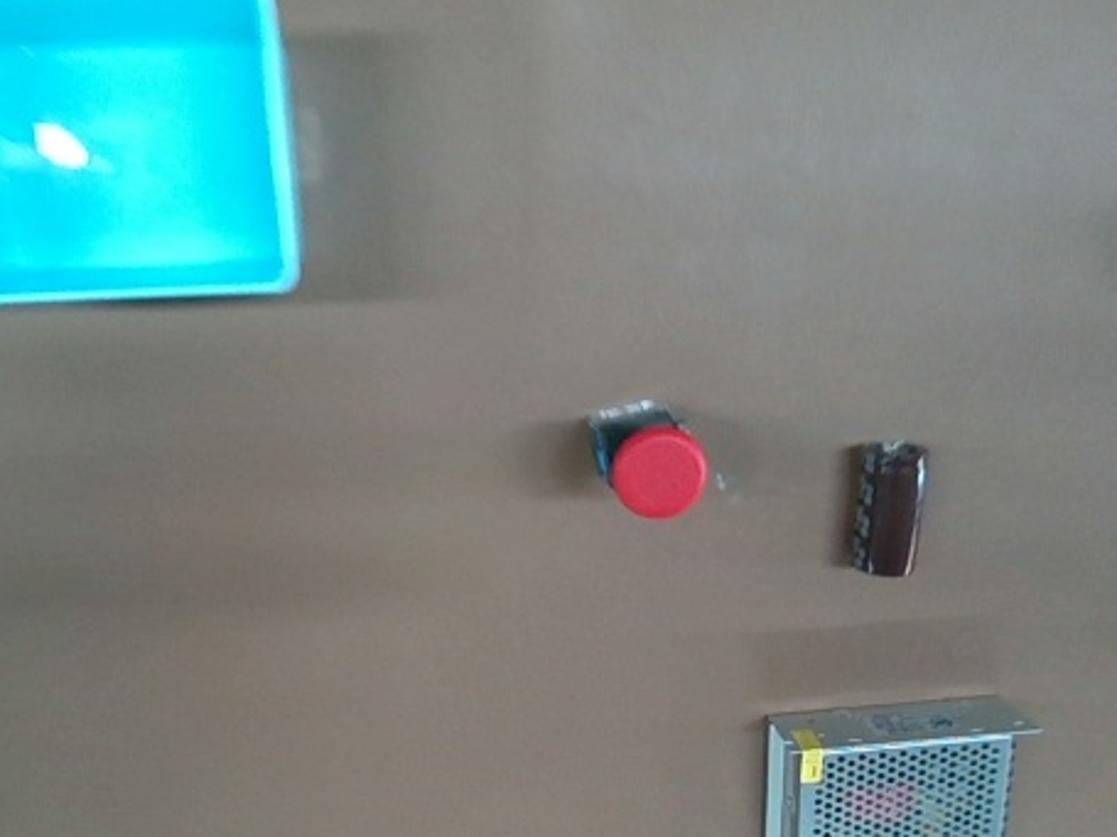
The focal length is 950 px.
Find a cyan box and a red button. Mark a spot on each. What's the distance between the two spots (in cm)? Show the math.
Cyan box: pixel (77, 168), depth ~ 41.1 cm
Red button: pixel (661, 465), depth ~ 38.4 cm
Offset across the image ~ 28.1 cm
Depth offset = 41.1 - 38.4 = 2.7 cm
Straight-line distance = sqrt(offset across the image**2 + depth offset**2) = sqrt(28.1**2 + 2.7**2) = 28.2 cm
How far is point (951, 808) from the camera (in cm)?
49.1
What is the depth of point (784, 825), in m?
0.510
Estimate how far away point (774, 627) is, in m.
0.493
